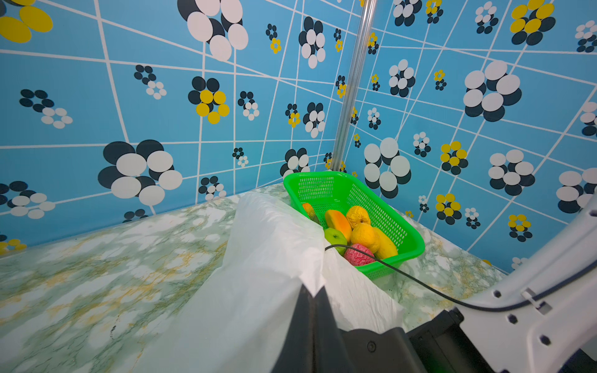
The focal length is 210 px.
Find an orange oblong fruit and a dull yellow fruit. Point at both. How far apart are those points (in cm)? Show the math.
Orange oblong fruit: at (336, 220), depth ≈ 58.0 cm
Dull yellow fruit: at (363, 235), depth ≈ 50.3 cm
Offset in the image plane ≈ 5.8 cm
Depth offset = 58.0 − 50.3 = 7.7 cm
Distance = √(offset in the image plane² + depth offset²) = √(5.8² + 7.7²) = 9.6 cm
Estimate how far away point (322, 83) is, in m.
0.795
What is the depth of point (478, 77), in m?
0.604
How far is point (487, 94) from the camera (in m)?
0.598
